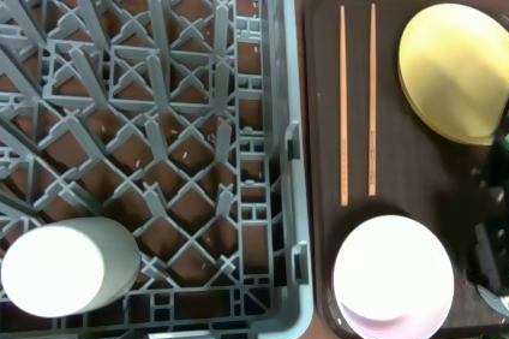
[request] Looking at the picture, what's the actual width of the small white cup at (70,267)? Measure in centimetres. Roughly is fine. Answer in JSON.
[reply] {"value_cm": 6}
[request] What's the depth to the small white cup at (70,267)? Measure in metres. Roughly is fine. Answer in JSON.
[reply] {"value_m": 0.24}
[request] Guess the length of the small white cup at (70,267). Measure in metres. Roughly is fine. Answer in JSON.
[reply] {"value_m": 0.10}
